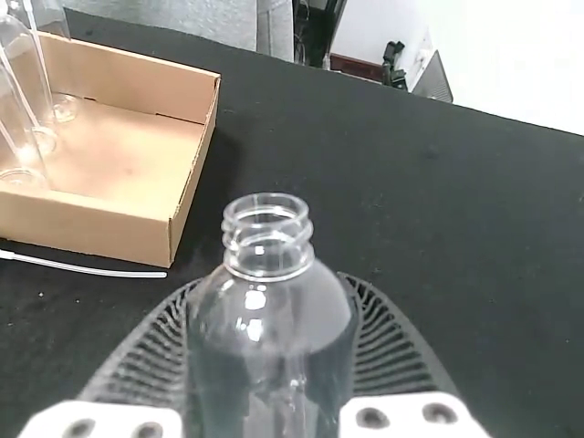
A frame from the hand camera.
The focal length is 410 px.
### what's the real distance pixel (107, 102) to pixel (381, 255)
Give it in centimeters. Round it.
Straight line: 26 cm.

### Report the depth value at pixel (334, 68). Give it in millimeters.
The depth is 1480 mm.

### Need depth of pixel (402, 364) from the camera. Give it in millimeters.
About 108 mm from the camera.

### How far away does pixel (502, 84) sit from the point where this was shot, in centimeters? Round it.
Roughly 84 cm.

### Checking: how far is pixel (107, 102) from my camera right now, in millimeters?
347 mm or so.

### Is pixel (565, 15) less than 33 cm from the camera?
No

